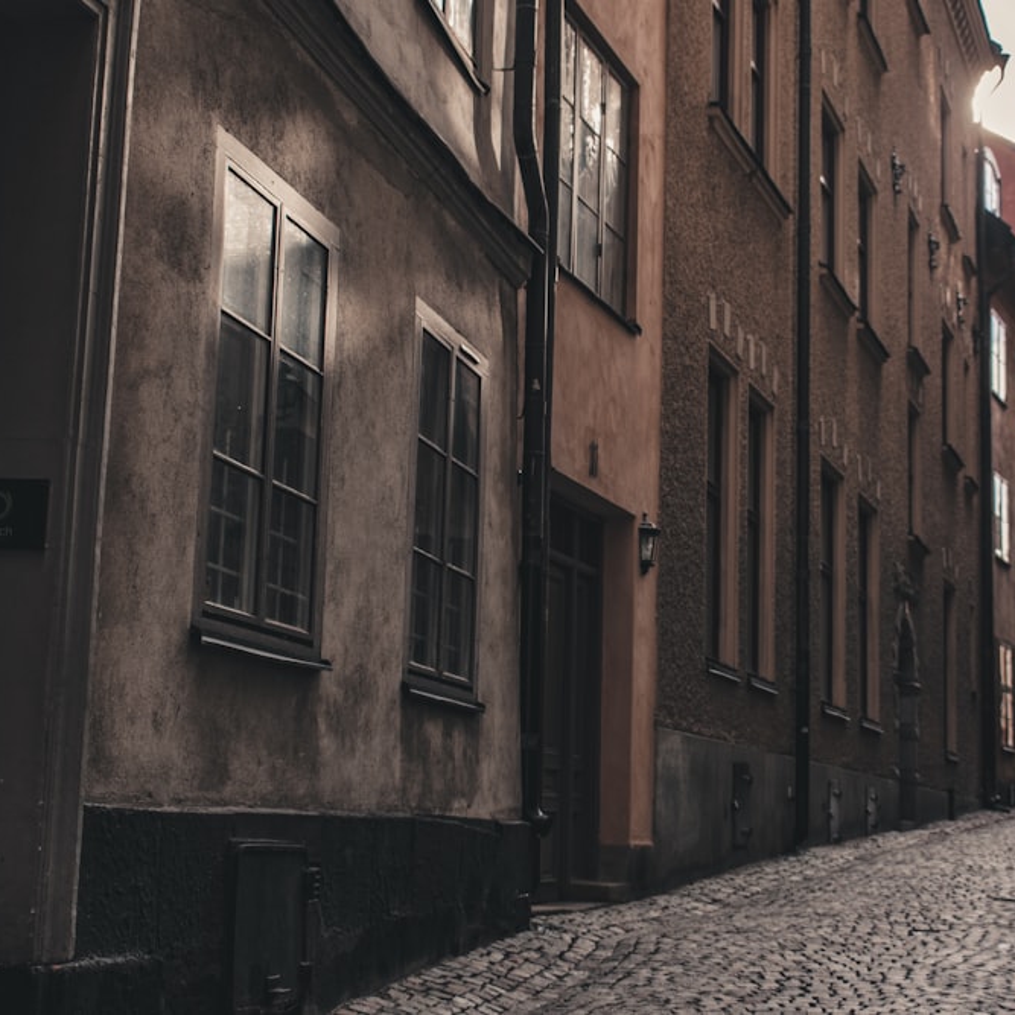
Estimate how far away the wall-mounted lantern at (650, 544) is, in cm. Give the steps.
Edge pixels: (645, 513), (645, 575)
True span ≈ 39.6 cm
Apparent span = 575 - 513 = 62 px
Focal length ≈ 2040 px
Depth = focal length · true span / apparent span = 2040 · 39.6 / 62 = 1303.0 cm
